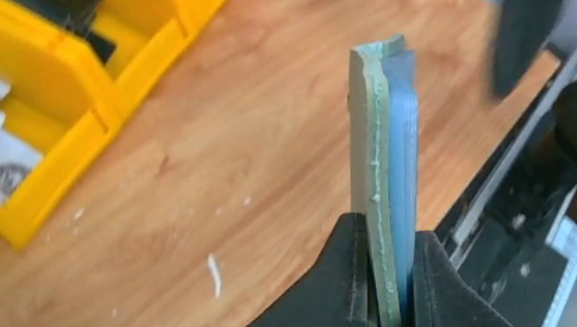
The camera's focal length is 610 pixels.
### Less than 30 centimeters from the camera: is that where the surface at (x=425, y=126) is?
no

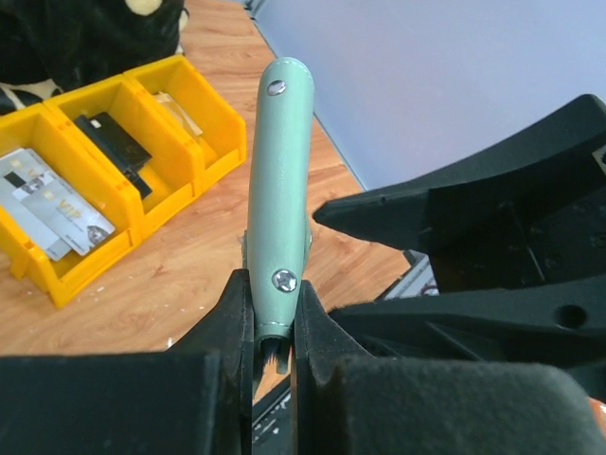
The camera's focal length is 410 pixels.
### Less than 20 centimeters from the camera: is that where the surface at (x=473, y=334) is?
yes

